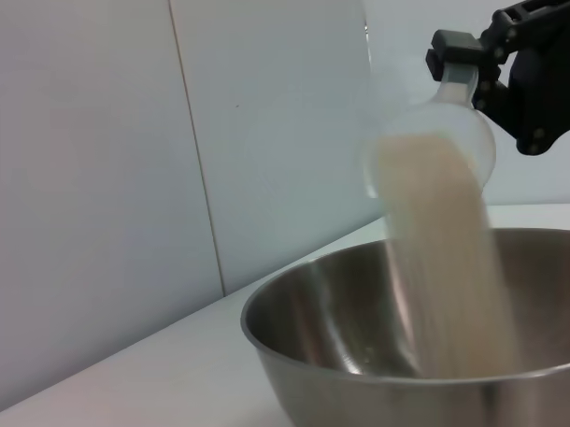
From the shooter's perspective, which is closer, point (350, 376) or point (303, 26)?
point (350, 376)

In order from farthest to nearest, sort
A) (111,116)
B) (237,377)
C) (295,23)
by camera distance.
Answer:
1. (295,23)
2. (111,116)
3. (237,377)

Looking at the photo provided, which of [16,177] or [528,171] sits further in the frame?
[528,171]

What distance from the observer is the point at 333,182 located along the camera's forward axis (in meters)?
0.801

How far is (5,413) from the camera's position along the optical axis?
442mm

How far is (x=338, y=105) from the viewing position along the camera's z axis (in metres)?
0.805

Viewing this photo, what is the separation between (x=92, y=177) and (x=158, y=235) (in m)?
0.093

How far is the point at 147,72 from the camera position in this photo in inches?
22.02

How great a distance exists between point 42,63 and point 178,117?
0.147 metres

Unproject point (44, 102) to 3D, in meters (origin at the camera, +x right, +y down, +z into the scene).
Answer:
(-0.202, -0.094, 0.483)

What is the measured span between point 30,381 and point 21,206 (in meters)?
0.148

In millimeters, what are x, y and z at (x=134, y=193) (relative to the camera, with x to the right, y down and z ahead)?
(-147, -19, 554)

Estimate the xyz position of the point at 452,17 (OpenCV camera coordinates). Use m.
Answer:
(0.224, -0.263, 0.769)

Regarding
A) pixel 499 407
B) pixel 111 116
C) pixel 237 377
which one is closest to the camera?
pixel 499 407

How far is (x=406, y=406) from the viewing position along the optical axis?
0.208m

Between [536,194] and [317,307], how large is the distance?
0.507 metres

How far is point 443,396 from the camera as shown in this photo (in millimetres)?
202

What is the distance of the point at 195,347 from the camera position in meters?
0.505

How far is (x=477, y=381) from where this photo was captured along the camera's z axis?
7.75 inches

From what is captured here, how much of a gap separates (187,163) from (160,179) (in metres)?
0.039

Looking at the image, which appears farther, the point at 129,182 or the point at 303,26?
the point at 303,26

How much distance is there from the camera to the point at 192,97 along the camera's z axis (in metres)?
0.605

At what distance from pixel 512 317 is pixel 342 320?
10.8 cm
